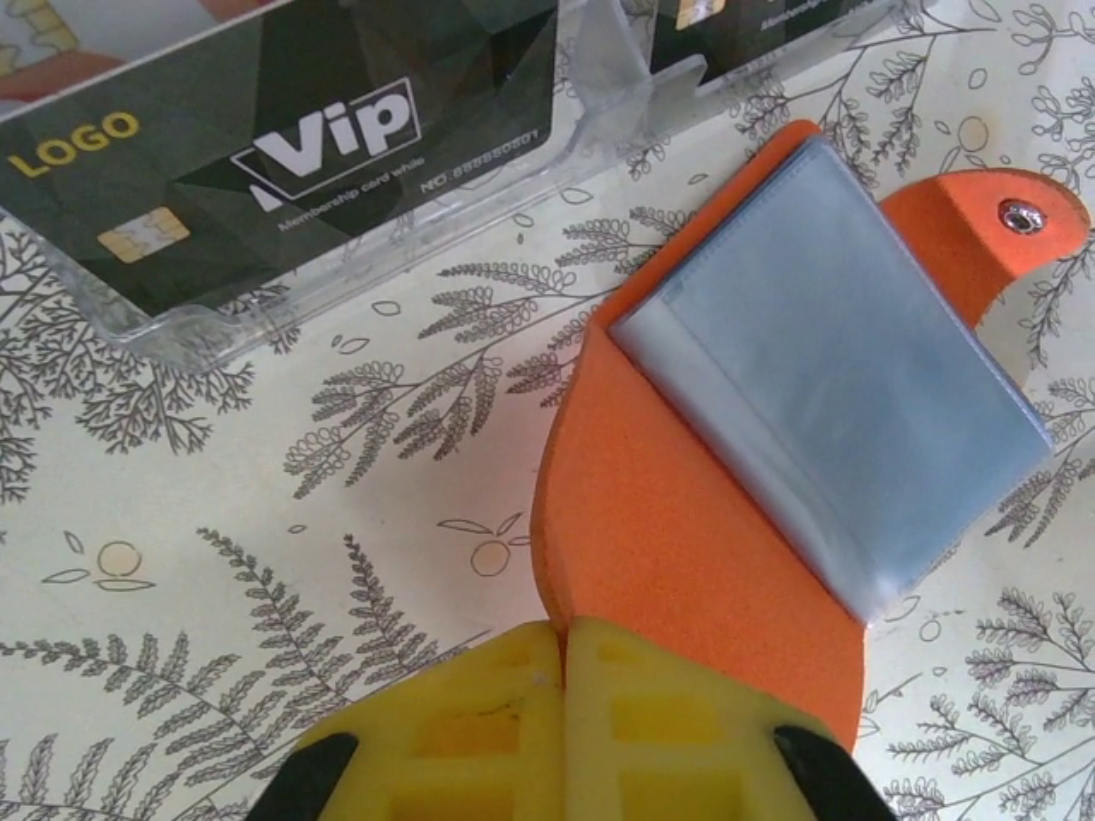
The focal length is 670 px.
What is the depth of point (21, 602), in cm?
12.7
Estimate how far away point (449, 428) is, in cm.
14.3
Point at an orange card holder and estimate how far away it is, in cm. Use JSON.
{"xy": [739, 608], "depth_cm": 14.0}
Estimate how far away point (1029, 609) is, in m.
0.182
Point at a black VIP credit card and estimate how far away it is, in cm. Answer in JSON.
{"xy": [199, 171], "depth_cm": 9.8}
